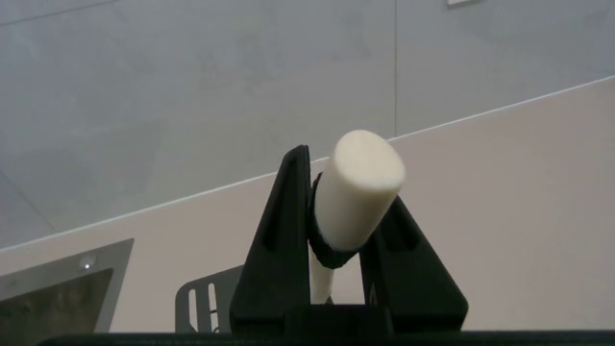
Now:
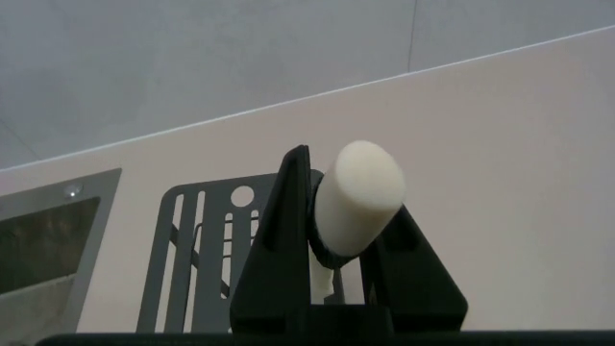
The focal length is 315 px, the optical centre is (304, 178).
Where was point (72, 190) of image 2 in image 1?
[87, 262]
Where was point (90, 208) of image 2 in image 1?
[103, 280]
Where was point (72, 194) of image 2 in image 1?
[86, 266]
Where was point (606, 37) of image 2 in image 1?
[568, 98]
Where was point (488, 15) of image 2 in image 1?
[461, 85]
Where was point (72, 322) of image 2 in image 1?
out of view
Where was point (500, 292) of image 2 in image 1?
out of view
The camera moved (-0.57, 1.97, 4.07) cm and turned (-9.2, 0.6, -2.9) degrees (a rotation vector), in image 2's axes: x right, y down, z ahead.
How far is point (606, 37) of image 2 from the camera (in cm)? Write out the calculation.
Same point in image 1: (568, 98)
Lens distortion: too large to triangulate
Depth ≈ 54.6 cm
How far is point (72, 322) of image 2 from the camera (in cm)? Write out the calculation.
Same point in image 1: out of view, so can't triangulate
Depth ≈ 39.3 cm
